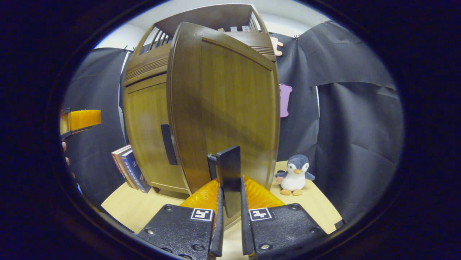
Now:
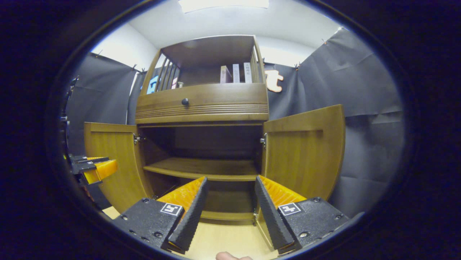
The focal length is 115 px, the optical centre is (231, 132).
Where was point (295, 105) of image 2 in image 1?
[297, 68]
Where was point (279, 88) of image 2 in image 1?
[280, 52]
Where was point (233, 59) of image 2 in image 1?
[230, 23]
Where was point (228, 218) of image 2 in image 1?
hidden
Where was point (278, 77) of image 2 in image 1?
[277, 43]
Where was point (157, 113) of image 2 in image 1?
[150, 67]
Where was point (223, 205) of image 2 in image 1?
hidden
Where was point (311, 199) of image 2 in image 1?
on the gripper
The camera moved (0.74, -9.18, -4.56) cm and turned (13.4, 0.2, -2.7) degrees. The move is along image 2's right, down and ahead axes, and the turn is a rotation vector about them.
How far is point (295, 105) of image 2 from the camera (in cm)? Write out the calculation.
Match in image 1: (297, 68)
Lens distortion: too large to triangulate
Depth by eye ≈ 80.3 cm
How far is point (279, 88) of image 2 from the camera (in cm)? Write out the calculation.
Match in image 1: (280, 52)
Lens distortion: too large to triangulate
Depth by eye ≈ 80.9 cm
